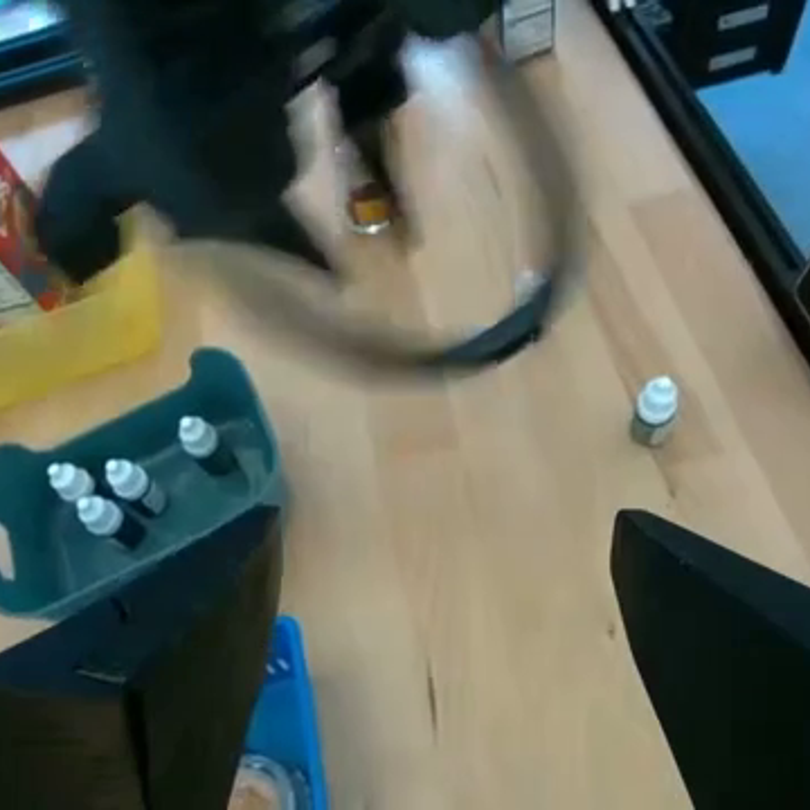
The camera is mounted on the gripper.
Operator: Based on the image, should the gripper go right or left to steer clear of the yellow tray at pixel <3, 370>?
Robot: right
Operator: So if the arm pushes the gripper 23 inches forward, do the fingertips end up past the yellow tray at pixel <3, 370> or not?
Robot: yes
